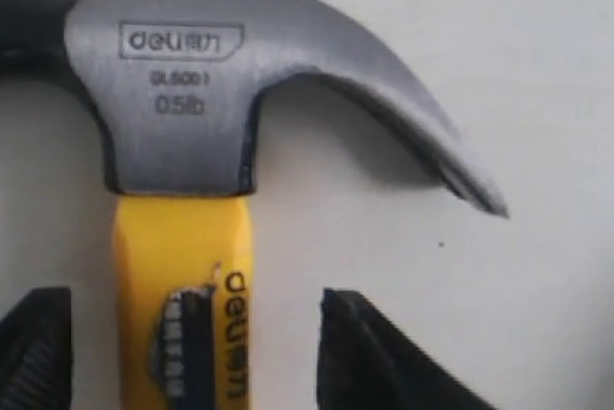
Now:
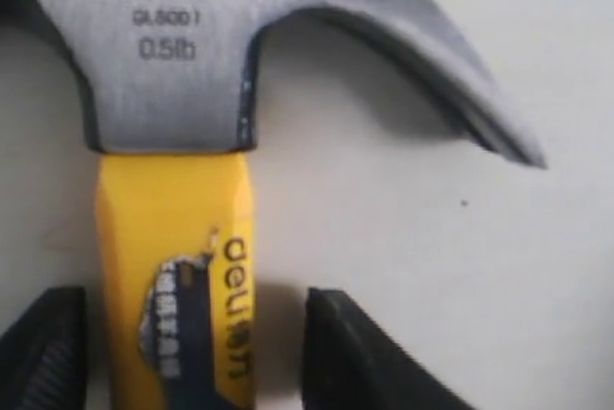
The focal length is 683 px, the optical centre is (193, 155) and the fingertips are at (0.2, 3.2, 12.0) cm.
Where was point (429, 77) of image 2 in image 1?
[407, 134]
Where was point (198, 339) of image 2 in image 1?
[201, 362]
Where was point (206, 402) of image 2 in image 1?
out of view
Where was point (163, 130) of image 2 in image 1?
[174, 175]
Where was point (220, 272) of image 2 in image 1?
[222, 302]
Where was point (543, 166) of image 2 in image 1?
[506, 215]
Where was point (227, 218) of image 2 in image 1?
[229, 253]
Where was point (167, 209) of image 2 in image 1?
[176, 245]
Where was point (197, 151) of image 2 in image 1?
[203, 194]
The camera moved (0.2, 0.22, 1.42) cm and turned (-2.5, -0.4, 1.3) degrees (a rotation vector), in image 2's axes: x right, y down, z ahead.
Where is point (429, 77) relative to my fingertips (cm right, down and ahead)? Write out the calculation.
Same point in image 1: (407, 134)
Lens distortion: small
Without the rotation = (407, 134) rotated by (2.5, 0.4, -1.3) degrees = (412, 99)
Shift in y = 99 - 77 = 22 px
Pixels from centre = 99 - 155 = -56 px
Depth = (focal length * move down - pixels from centre * move ahead) / shift = (683 * 0.22 - (-56) * 1.42) / 22 = (150.26 - (-79.52)) / 22 = 229.78 / 22 = 10.4 cm
Right of the camera = (x - centre x) * depth / focal length = (429 - 193) * 10.4 / 683 = 3.6 cm
Down from the camera = (y - centre y) * depth / focal length = (77 - 155) * 10.4 / 683 = -1.2 cm
From the fingertips = (right, down, depth) - fingertips = (3.6, -1.2, 10.4) - (0.2, 3.2, 12.0) = (3.4, -4.4, -1.6) cm
Is that point where the fingertips would close? no
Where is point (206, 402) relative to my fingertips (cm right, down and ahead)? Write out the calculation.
Same point in image 1: out of view, so can't triangulate
Estimated depth ~ 10.7 cm
Right of the camera = (x - centre x) * depth / focal length = (206 - 193) * 10.7 / 683 = 0.2 cm
Down from the camera = (y - centre y) * depth / focal length = (402 - 155) * 10.7 / 683 = 3.9 cm
From the fingertips = (right, down, depth) - fingertips = (0.2, 3.9, 10.7) - (0.2, 3.2, 12.0) = (0.0, 0.7, -1.3) cm
Is that point where the fingertips would close? yes
